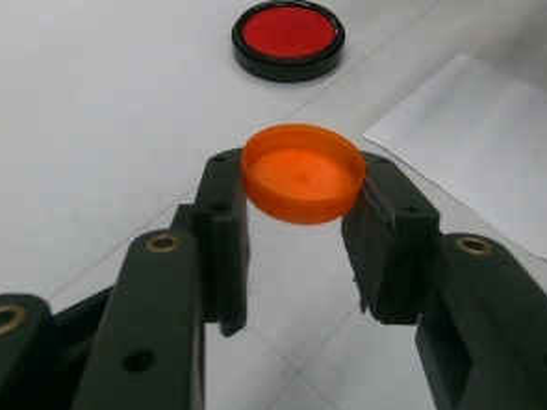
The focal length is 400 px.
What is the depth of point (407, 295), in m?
0.09
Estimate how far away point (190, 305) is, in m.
0.06
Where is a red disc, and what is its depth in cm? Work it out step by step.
Position in the image: (290, 32)
Edges: (243, 31), (334, 31)
Apparent size = 334 − 243 = 91 px
True size ≈ 5.5 cm
Depth = focal length × true size / apparent size = 400 × 5.5 / 91 = 24.2 cm
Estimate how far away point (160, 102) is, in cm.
22.7
